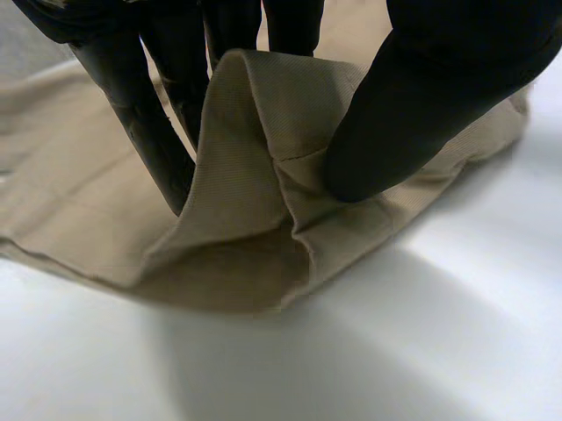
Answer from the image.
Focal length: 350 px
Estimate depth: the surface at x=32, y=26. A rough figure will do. 62cm
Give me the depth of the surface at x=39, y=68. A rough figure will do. 65cm
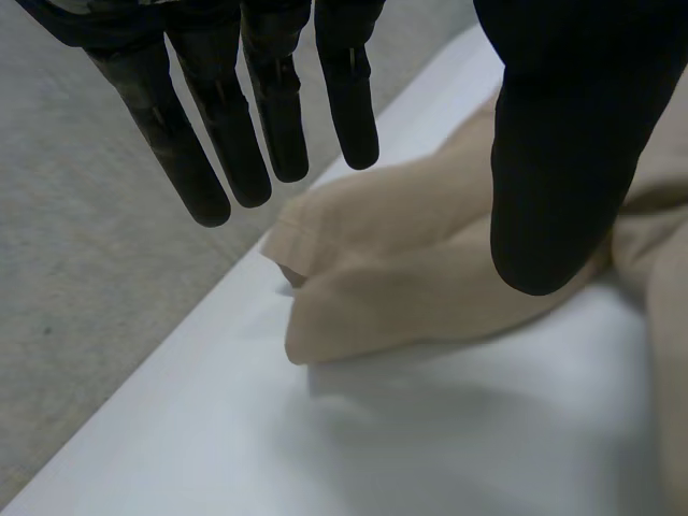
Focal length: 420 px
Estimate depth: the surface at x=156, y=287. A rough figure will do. 52cm
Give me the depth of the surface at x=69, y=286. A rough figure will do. 47cm
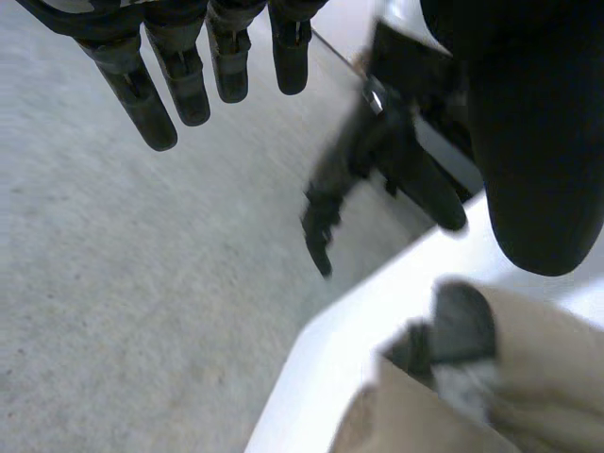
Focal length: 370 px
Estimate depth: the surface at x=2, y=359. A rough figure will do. 56cm
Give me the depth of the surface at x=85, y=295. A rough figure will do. 68cm
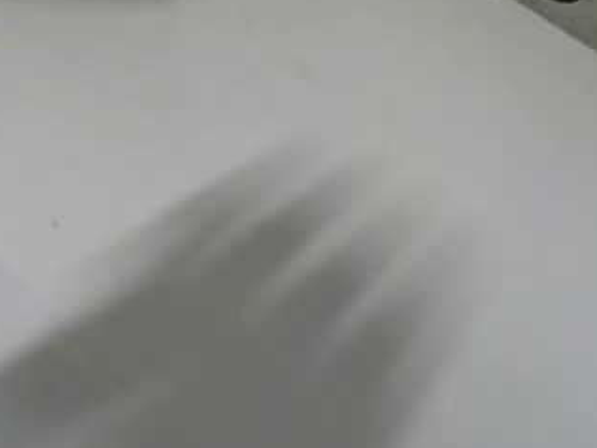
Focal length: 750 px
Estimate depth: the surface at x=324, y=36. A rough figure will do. 41cm
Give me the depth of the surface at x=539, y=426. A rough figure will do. 24cm
